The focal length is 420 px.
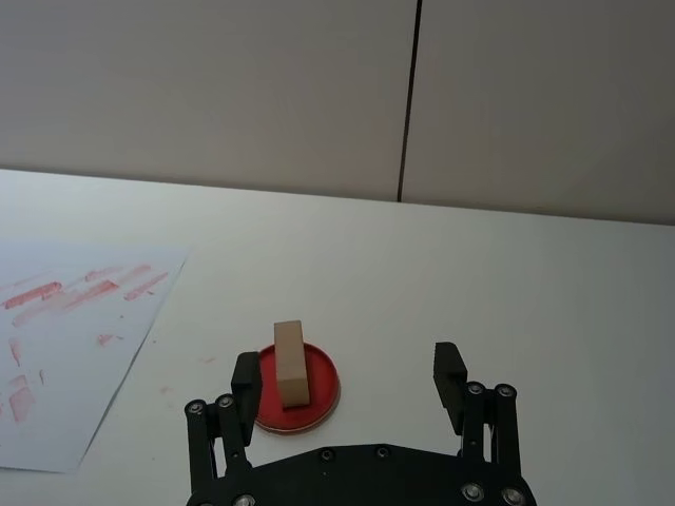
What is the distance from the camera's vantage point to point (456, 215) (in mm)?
423

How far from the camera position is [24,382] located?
290 mm

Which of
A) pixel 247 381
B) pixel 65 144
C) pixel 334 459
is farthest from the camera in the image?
pixel 65 144

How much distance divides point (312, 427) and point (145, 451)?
0.103 meters

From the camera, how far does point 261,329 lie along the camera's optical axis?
1.061 feet

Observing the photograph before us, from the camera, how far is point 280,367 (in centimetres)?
24.8

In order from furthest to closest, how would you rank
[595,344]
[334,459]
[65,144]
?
1. [65,144]
2. [595,344]
3. [334,459]

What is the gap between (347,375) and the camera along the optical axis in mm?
292

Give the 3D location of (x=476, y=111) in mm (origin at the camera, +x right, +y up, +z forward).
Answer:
(124, 128, 373)

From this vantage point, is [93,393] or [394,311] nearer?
[93,393]

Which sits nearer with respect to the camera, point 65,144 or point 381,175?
point 381,175

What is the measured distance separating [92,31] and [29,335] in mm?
294

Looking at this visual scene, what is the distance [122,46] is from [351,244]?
0.299 meters

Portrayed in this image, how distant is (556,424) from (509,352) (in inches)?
2.23

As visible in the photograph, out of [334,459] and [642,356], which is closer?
[334,459]

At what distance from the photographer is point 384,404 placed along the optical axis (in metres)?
0.276

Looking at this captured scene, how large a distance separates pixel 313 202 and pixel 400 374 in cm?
22.0

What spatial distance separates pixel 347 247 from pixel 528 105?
0.664 ft

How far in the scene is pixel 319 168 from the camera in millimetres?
444

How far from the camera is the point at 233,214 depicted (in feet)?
1.421

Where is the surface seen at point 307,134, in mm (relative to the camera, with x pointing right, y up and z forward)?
(-31, 121, 423)

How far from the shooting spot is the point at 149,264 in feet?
1.241

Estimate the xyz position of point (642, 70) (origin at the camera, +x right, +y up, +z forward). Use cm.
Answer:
(24.0, 14.4, 32.4)
